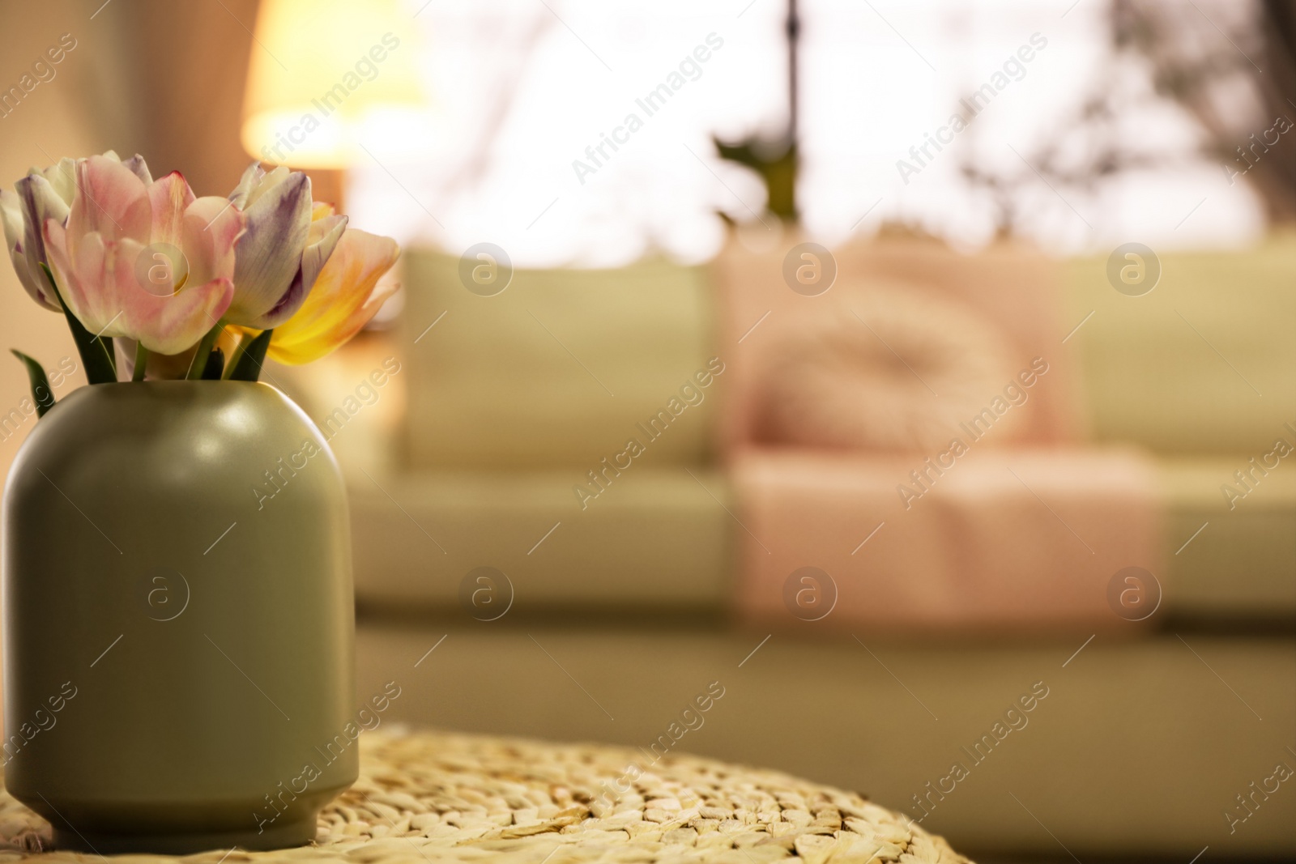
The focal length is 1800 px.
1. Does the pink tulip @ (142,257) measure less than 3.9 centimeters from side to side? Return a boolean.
False
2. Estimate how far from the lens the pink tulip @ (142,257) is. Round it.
60 centimeters.
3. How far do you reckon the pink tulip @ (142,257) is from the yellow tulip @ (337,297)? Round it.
7 centimeters.
